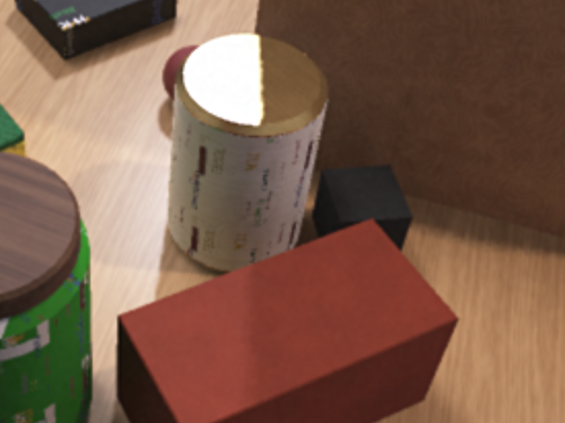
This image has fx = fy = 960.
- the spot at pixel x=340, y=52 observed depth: 52.3cm
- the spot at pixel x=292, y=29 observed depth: 51.9cm
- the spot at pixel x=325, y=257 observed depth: 45.6cm
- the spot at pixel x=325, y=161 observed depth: 58.2cm
